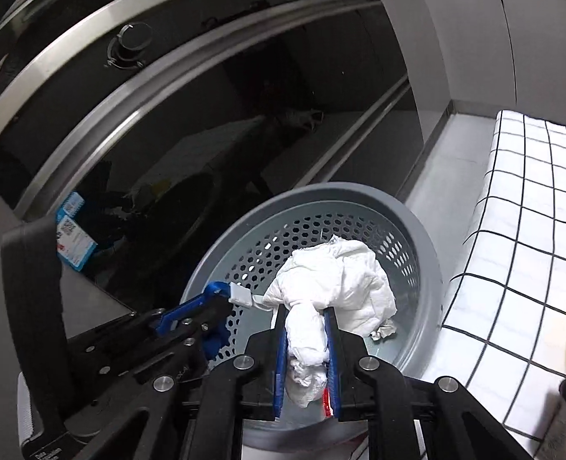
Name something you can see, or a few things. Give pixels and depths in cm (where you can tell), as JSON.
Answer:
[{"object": "crumpled white tissue", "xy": [337, 279], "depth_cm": 12.4}, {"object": "checkered table", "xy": [554, 204]}, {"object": "blue strap", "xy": [216, 292], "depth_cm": 18.1}, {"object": "basket", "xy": [425, 271], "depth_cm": 15.5}]

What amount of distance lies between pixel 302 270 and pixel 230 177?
264 mm

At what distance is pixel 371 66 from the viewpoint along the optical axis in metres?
0.506

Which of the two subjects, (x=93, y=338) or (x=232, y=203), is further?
(x=232, y=203)

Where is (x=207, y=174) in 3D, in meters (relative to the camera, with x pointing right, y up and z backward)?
(-0.104, 0.078, -0.338)

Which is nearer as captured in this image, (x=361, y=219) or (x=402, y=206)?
(x=402, y=206)

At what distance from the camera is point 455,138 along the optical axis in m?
0.893

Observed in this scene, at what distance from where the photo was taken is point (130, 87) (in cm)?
23.0

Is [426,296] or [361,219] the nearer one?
[426,296]

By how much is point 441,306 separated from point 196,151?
322mm

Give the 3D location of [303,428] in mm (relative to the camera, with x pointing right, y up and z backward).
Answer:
(11, -123, -125)

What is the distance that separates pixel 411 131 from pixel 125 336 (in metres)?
0.872

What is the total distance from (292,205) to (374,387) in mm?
262

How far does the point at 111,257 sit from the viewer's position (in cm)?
26.9

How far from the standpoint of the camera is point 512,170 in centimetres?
19.3

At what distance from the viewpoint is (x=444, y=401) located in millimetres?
49

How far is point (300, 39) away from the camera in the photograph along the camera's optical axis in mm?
364

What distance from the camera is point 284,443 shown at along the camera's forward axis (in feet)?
0.400
